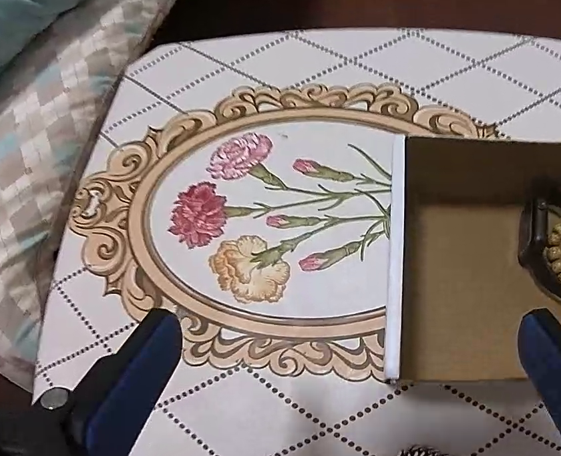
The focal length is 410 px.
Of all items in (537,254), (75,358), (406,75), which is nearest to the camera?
(537,254)

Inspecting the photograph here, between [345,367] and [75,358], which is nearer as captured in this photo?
[345,367]

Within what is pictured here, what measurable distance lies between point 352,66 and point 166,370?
273 mm

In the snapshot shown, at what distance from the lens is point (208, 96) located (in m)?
0.32

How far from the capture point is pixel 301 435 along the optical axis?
210mm

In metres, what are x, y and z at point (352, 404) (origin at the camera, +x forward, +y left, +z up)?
(0.211, -0.037, -0.099)

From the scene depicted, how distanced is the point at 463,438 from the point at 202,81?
0.32 m

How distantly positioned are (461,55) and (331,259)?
198 mm

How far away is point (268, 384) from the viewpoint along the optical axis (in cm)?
22.5

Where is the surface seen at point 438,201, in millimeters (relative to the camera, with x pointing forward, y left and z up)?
(239, -97, 16)

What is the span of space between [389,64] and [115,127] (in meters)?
0.23

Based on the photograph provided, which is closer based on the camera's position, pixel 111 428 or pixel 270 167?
pixel 111 428

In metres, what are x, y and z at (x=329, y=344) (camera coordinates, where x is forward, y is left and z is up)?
(0.227, -0.026, -0.067)

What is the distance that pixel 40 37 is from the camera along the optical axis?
14.71 inches

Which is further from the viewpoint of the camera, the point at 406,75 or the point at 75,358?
the point at 406,75

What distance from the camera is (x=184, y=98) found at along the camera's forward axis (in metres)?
0.32

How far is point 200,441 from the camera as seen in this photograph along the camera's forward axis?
219 mm

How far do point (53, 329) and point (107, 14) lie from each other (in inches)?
13.23

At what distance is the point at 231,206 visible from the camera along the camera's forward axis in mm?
275

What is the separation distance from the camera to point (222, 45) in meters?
0.34

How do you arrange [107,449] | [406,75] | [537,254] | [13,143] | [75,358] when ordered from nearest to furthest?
[107,449]
[537,254]
[75,358]
[406,75]
[13,143]

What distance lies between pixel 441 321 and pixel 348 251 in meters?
0.07

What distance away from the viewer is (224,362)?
0.23m
